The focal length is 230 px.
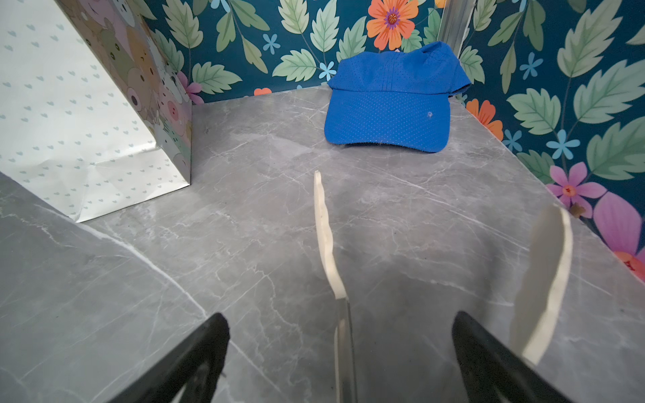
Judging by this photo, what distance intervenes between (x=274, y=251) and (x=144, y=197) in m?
0.168

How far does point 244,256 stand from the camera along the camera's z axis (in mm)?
199

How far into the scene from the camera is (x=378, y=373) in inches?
5.62

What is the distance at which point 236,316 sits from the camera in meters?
0.169

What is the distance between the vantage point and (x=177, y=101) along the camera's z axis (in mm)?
314

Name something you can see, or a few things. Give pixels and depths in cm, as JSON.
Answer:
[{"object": "bag", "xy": [80, 115], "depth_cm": 18.1}]

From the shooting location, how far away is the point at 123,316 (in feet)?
0.570

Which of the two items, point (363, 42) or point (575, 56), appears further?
point (363, 42)

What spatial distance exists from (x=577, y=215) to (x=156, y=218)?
0.461 m

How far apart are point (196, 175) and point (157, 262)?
0.106 metres

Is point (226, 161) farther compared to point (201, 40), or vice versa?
point (201, 40)

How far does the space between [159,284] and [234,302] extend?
70 millimetres

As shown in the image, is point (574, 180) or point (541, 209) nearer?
point (541, 209)

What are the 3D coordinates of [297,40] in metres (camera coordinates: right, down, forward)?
(-0.066, -0.240, 0.375)

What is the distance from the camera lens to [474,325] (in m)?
0.082

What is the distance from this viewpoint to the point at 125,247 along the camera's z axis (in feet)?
0.701

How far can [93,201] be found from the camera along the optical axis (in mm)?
227

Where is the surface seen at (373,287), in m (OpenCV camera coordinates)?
(0.028, 0.068, 0.176)
